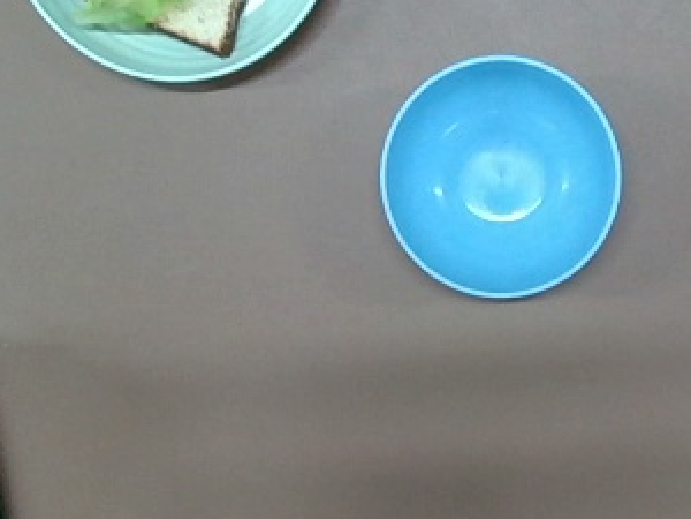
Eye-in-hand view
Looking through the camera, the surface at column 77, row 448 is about 61.5 centimetres away.
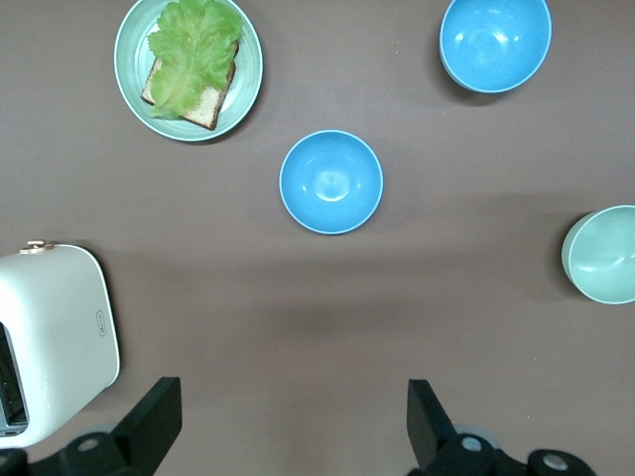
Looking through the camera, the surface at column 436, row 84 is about 52.5 centimetres away.
